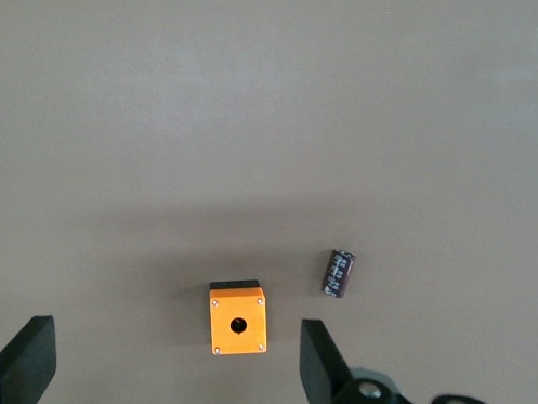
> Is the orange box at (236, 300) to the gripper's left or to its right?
Right.
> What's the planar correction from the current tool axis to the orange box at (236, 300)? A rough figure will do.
5 cm to the right / 15 cm down.
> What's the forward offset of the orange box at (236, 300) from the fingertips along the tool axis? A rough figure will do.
37 cm.
